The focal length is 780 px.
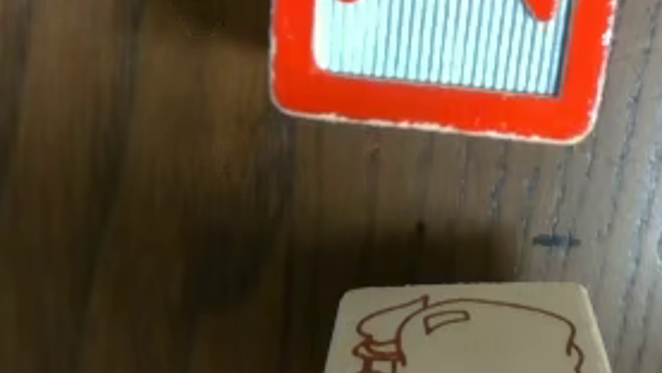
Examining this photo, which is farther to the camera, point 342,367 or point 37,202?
point 37,202

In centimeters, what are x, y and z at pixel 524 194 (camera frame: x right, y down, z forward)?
(2.6, 0.1, 10.1)

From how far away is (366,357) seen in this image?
82 mm

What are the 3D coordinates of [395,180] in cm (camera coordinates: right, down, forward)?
(0.9, -0.1, 10.3)

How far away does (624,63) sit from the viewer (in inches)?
3.75

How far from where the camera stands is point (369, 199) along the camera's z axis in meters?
0.104

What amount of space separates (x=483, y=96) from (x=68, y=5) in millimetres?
58

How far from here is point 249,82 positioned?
10.2 centimetres

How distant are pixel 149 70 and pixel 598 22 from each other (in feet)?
0.194

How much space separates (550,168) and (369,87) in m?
0.040

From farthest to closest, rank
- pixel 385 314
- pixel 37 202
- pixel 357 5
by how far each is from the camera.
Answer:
pixel 37 202
pixel 385 314
pixel 357 5

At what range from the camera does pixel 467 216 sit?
0.103m

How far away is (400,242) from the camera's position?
0.105 meters

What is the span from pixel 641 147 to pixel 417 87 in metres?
0.044

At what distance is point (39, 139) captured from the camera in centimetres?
10.7

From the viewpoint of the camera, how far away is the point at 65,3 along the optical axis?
10.2 centimetres

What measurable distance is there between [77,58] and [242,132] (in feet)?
0.072

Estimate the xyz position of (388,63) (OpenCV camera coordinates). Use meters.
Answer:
(0.005, -0.011, 0.069)

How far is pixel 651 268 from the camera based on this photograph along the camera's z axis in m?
0.102

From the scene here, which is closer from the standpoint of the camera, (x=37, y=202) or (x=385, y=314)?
(x=385, y=314)

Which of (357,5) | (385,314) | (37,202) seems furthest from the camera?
(37,202)
